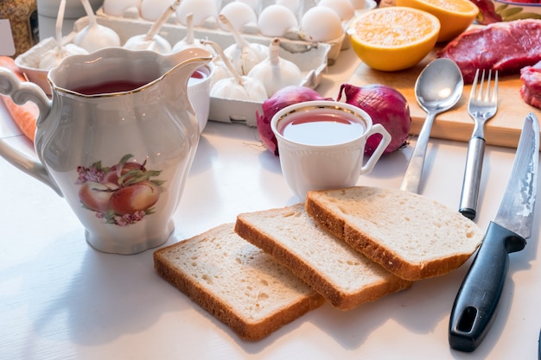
<question>width of the metal knife located at (x=499, y=246)?</question>
<answer>approx. 2.6 centimetres</answer>
<question>depth check: the slice of white bread located at (x=397, y=228) vs the metal fork, which is farther</question>
<answer>the metal fork</answer>
<question>How far does the camera sit from the metal knife located at (x=499, y=246)?</question>
<answer>approx. 65.4 centimetres</answer>
<question>The length of the slice of white bread located at (x=397, y=228) is what?</question>
<answer>approx. 12.5 centimetres</answer>
